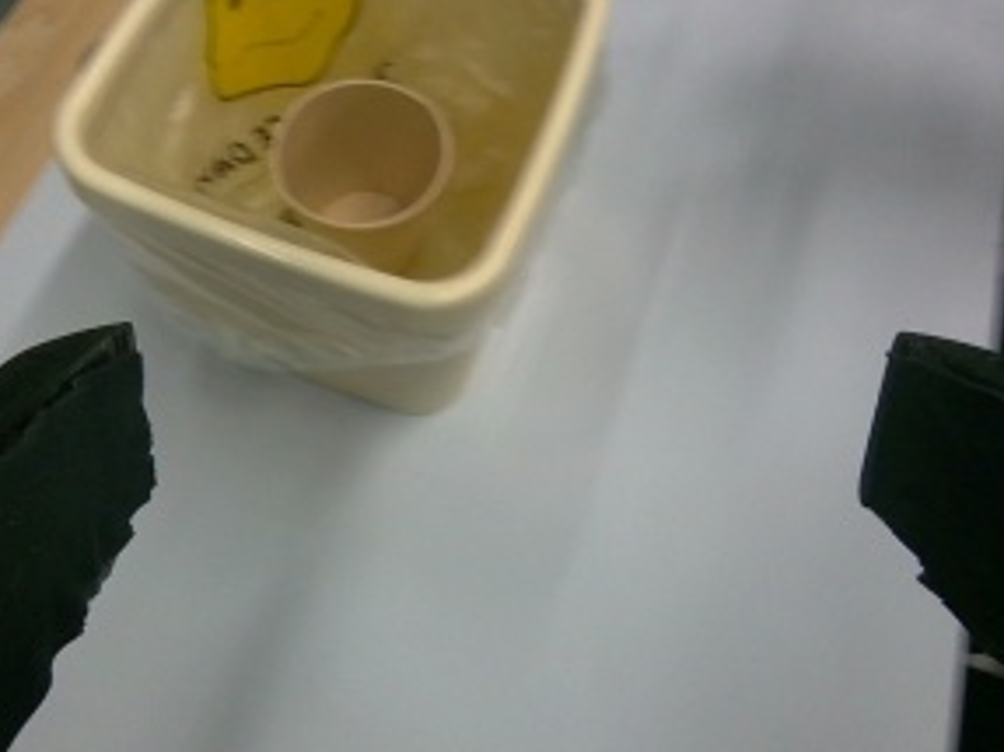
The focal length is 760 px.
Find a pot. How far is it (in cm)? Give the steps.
Pixel: (393, 323)
Edges: (107, 38), (539, 209)
Apparent span = sqrt((539 - 107)^2 + (209 - 38)^2) = 465 px
Physical span: about 16.1 cm
Distance from the camera = focal length * physical span / apparent span = 760 * 16.1 / 465 = 26.3 cm
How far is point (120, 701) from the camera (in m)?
0.319
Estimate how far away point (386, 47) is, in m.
0.345
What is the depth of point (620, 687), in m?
0.323
